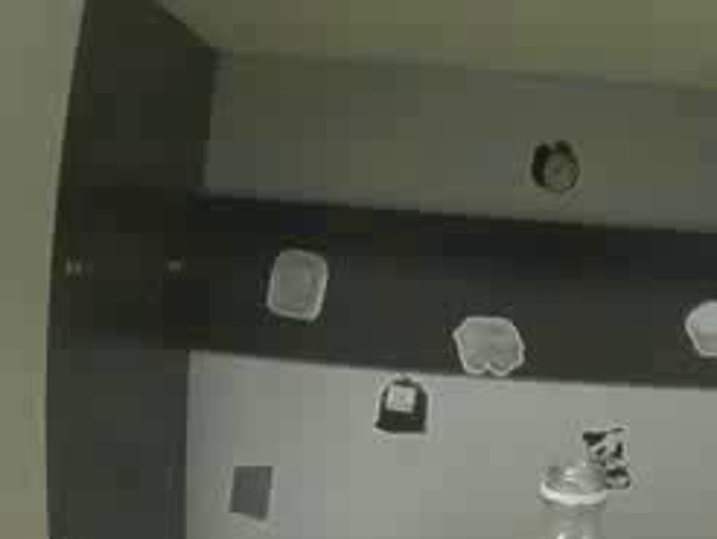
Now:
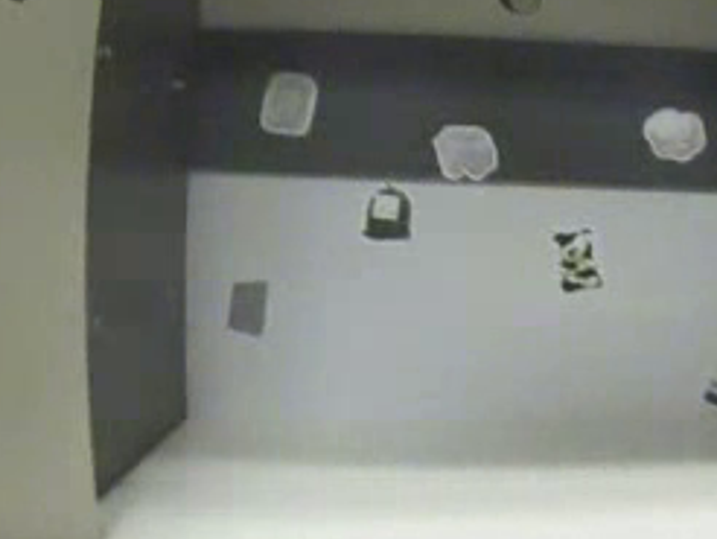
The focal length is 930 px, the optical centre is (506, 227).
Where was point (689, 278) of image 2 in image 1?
out of view
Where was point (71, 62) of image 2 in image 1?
[17, 304]
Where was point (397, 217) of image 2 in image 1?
[413, 409]
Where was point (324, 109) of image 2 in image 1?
[336, 292]
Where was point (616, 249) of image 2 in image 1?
[649, 449]
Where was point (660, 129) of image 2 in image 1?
[703, 324]
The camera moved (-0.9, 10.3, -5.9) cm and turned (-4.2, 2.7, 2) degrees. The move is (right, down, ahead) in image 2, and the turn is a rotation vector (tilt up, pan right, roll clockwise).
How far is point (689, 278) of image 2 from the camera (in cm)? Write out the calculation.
Same point in image 1: out of view, so can't triangulate
Depth ≈ 68.2 cm
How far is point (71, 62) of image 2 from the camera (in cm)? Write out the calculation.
Same point in image 1: (17, 304)
Lens distortion: too large to triangulate
Depth ≈ 35.4 cm
